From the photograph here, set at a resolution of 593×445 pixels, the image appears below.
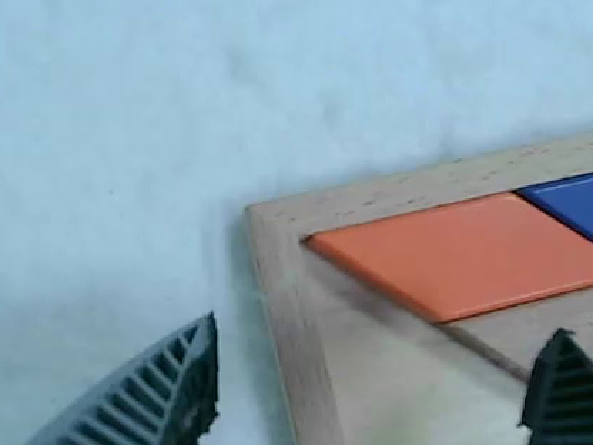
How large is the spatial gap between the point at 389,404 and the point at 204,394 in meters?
0.052

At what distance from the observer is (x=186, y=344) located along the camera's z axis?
0.365ft

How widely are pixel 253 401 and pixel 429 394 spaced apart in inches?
1.59

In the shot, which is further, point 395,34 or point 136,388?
point 395,34

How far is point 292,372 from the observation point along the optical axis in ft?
0.468

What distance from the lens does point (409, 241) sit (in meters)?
0.145

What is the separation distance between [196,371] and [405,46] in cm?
9.9

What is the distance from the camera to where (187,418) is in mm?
102

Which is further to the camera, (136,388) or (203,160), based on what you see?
(203,160)

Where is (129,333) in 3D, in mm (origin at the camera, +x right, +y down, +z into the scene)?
(-37, 25, 142)

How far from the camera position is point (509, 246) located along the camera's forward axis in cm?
14.9

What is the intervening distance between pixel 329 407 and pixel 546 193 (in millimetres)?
70

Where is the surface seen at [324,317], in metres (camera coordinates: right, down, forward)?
(0.006, 0.022, 0.148)

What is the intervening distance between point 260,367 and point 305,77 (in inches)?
2.76

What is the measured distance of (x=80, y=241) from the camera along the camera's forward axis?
0.143m

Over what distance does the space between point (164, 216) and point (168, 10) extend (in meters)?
0.051

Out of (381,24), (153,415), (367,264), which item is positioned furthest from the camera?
(381,24)

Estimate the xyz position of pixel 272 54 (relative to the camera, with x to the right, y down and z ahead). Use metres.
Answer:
(-0.006, -0.041, 0.158)

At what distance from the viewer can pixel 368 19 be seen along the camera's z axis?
164 millimetres

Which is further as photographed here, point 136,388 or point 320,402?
point 320,402

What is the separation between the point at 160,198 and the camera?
14.8 cm

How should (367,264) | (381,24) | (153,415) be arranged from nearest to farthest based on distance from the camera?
1. (153,415)
2. (367,264)
3. (381,24)

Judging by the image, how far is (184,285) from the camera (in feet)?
0.477
